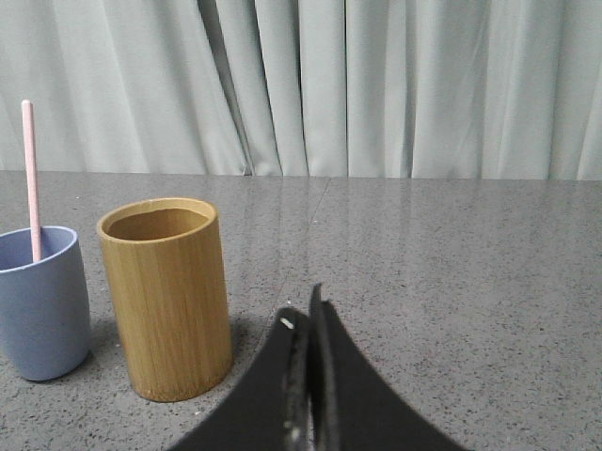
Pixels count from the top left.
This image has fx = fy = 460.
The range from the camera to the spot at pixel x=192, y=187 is 80.0 centimeters.
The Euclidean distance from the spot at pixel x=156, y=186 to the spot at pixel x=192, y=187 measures 6.7 centimeters.
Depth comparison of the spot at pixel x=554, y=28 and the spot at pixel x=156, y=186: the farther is the spot at pixel x=156, y=186.
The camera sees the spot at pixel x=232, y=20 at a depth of 74.2 centimeters.
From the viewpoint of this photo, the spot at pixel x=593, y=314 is 41.5 centimeters away.
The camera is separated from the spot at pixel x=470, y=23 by 69.4 centimeters.
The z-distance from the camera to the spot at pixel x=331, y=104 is 77.0 centimeters.
